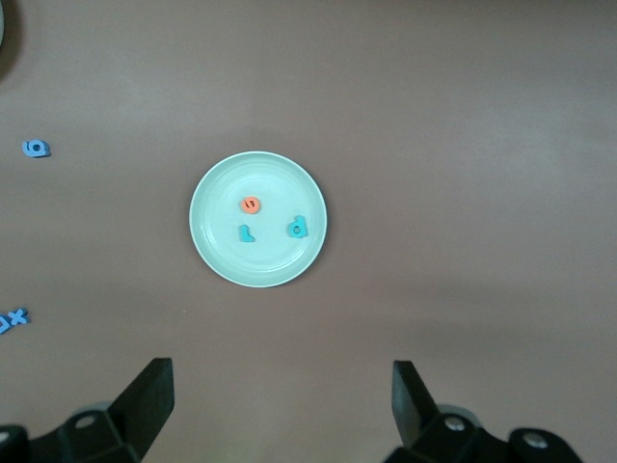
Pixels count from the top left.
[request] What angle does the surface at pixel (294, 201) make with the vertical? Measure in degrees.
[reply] 88
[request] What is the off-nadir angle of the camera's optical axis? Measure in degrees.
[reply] 8
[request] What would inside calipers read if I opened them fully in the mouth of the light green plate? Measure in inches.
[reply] 7
